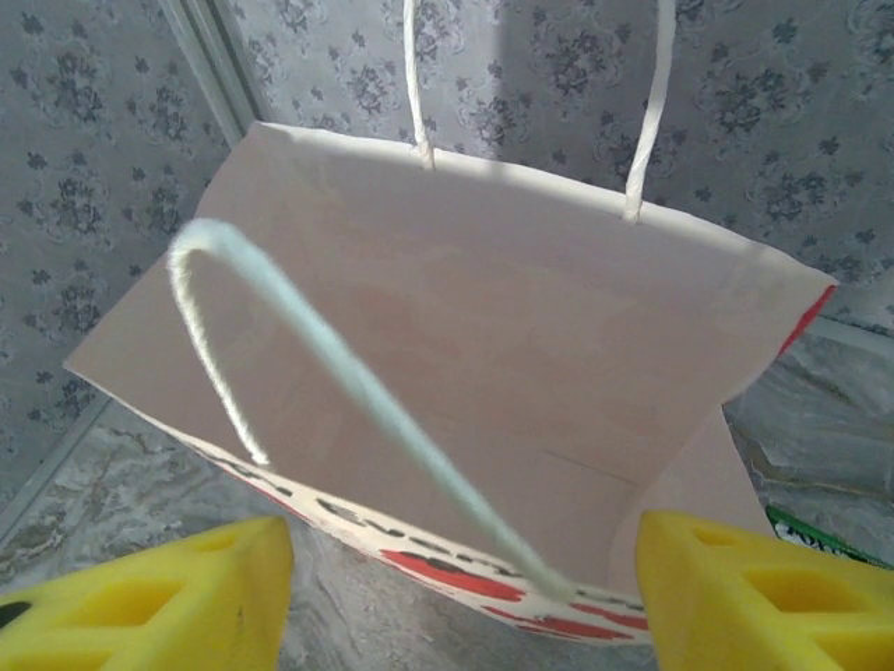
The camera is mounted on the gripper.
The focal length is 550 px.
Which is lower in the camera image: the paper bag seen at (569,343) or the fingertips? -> the fingertips
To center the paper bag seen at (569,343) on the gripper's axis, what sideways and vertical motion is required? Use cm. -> right: 5.4 cm, down: 4.8 cm
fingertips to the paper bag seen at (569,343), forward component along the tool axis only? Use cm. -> around 17.5 cm
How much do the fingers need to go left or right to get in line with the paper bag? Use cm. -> right: 5.4 cm
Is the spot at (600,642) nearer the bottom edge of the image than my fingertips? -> yes
